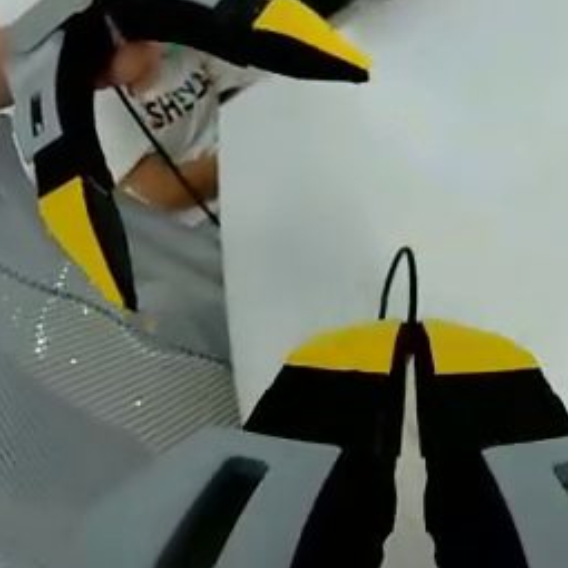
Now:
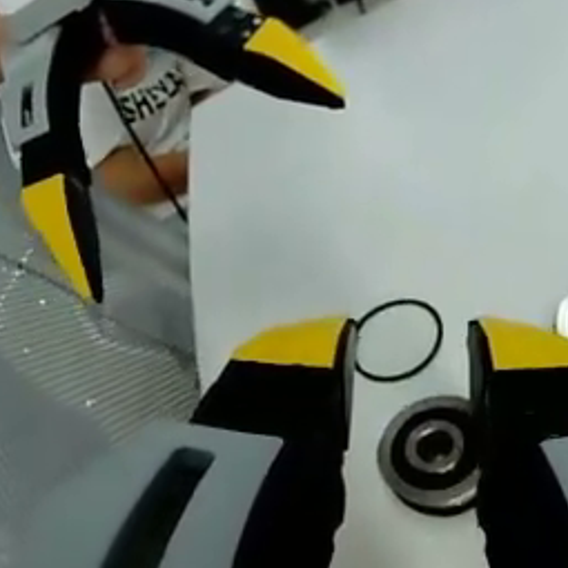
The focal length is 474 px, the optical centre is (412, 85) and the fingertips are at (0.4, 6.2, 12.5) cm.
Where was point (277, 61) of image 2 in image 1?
[290, 37]
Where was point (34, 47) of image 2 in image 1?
[39, 56]
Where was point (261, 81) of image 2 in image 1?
[274, 60]
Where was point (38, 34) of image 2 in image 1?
[42, 42]
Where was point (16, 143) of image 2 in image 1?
[29, 155]
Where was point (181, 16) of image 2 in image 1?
[187, 4]
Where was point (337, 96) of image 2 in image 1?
[360, 69]
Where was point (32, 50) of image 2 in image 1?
[37, 58]
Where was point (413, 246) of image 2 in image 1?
[458, 239]
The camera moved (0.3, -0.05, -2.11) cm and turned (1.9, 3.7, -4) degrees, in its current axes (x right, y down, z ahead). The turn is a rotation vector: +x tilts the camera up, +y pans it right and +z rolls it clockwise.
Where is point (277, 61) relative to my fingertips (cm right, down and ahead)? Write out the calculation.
In image 1: (290, 37)
Lens distortion: too large to triangulate
Depth ≈ 18.1 cm
Right of the camera ≈ -5.3 cm
Down from the camera ≈ -1.0 cm
Offset = (right, down, depth) - fingertips = (-5.3, -1.0, 18.1) - (0.4, 6.2, 12.5) = (-5.7, -7.2, 5.6) cm
Between the fingers? no
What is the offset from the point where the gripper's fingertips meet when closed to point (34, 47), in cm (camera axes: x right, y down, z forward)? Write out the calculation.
In image 1: (39, 56)
Lens distortion: large, but it has little effect on this depth
Without the rotation = (39, 56) rotated by (-1.9, -3.7, 4) degrees = (-10, 42)
Disparity in x = -10 - 34 = -44 px
Pixels from centre = -10 - 412 = -422 px
Depth = (focal length × move right - pixels from centre × move ahead) / disparity = (474 × 0.3 - (-422) × (-2.11)) / (-44) = (142.2 - 890.42) / (-44) = -748.22 / (-44) = 17.0 cm
Right of the camera ≈ -17.7 cm
Down from the camera ≈ -1.8 cm
Offset = (right, down, depth) - fingertips = (-17.7, -1.8, 17.0) - (0.4, 6.2, 12.5) = (-18.1, -8.0, 4.5) cm
Between the fingers? no
